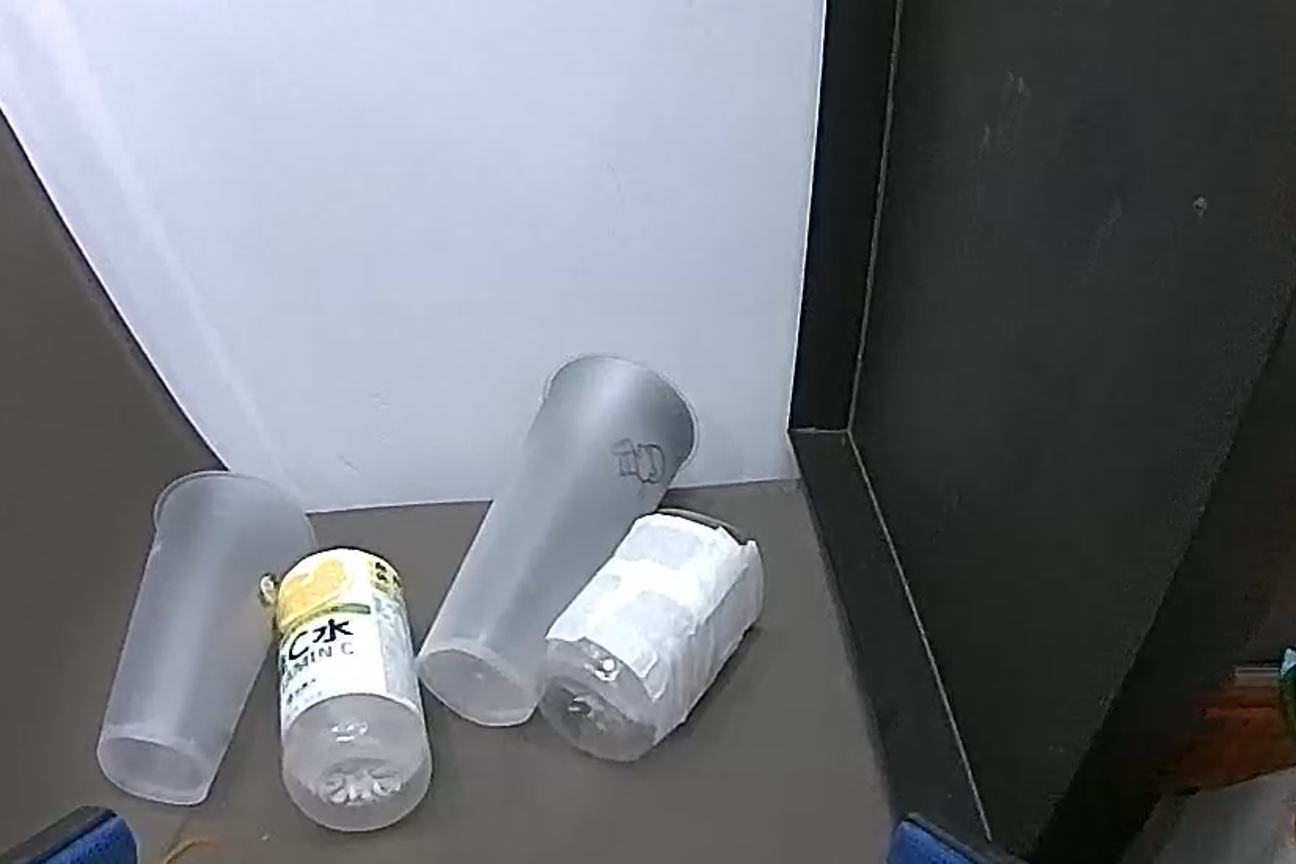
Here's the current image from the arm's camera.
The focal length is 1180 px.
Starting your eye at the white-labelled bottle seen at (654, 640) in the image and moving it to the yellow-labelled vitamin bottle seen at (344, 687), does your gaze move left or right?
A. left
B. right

A

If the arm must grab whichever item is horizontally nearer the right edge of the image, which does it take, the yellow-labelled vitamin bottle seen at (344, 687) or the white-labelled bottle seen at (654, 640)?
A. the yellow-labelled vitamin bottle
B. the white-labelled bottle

B

